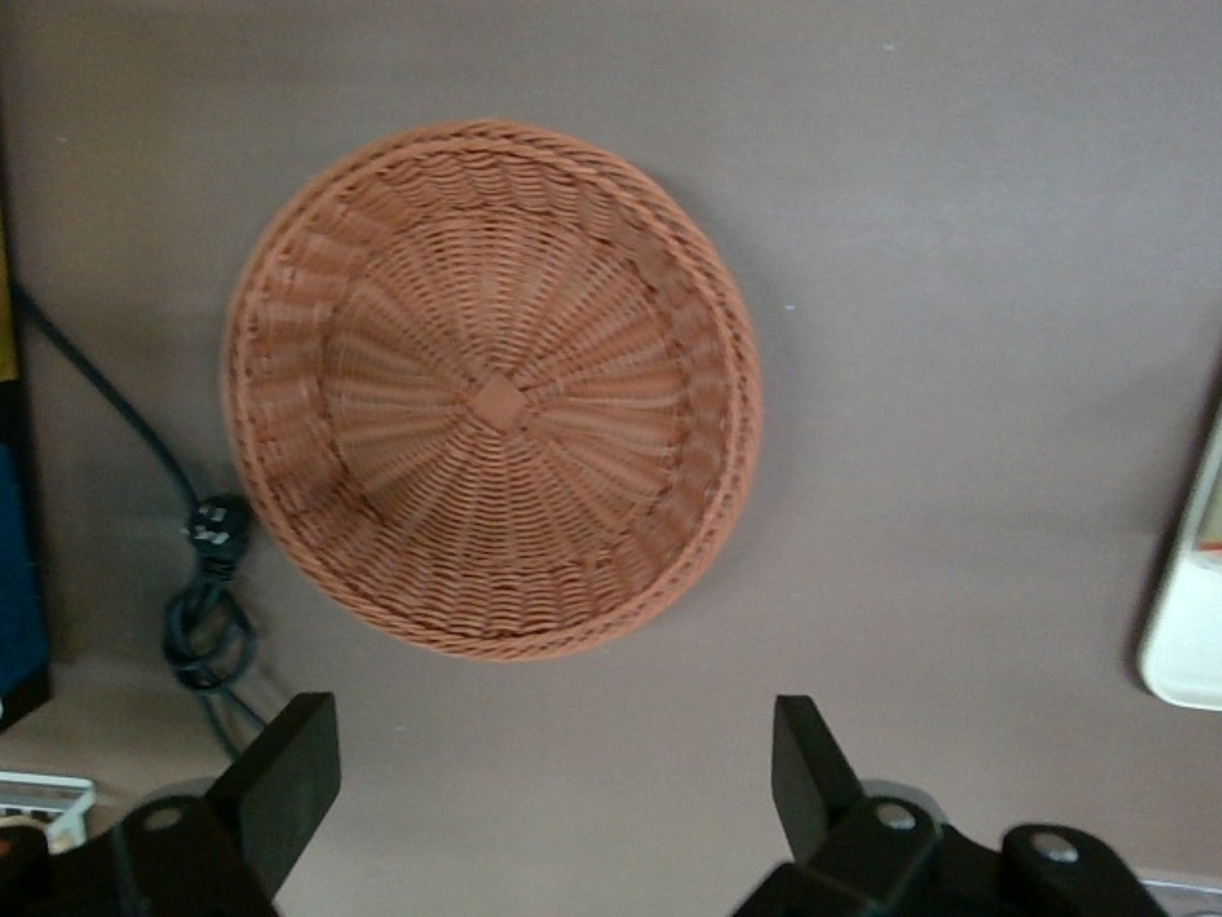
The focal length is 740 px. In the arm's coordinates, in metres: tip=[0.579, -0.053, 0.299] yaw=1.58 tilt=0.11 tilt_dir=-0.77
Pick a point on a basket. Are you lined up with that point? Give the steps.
Basket: pixel (493, 371)
Where the gripper would land: (628, 440)
Error right in the image ≈ -0.079 m
Error up in the image ≈ 0.042 m
Image right, in the arm's axes = (cos(yaw), sin(yaw)) = (cos(1.58), sin(1.58)) = (-0.009, 1.000)
Image up, in the arm's axes = (-sin(yaw), cos(yaw)) = (-1.000, -0.009)
Move = error right × image right + error up × image up = -0.079 × (-0.009, 1.000) + 0.042 × (-1.000, -0.009) = (-0.041, -0.079) m
Goal = tip + move = (0.579, -0.053) + (-0.041, -0.079) = (0.538, -0.132) m
Distance to move = √((-0.041)² + (-0.079)²) = 0.089 m
Lined up (within 0.02 m)? 0.089 ≥ 0.02, so no
